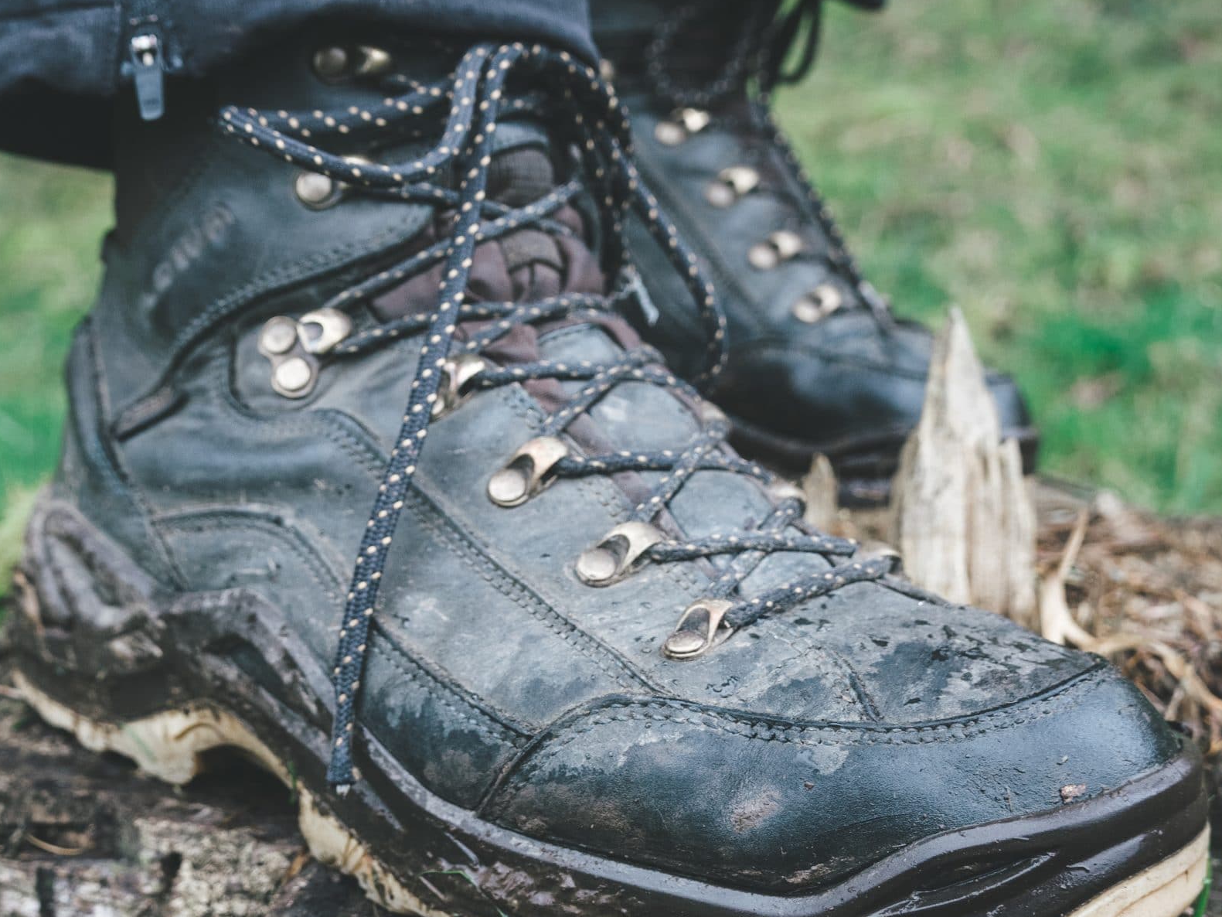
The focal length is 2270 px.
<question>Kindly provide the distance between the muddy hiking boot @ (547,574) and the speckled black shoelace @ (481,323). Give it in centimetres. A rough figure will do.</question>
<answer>~7 centimetres</answer>
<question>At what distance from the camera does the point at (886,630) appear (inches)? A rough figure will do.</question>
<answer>~19 inches</answer>
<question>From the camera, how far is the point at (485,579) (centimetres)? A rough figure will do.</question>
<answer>~51 centimetres</answer>
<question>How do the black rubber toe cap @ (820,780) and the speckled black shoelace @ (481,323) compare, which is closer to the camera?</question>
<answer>The black rubber toe cap</answer>
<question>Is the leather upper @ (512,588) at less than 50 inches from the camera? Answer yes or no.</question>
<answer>Yes</answer>
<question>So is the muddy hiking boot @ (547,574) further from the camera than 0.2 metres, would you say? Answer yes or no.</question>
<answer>Yes</answer>
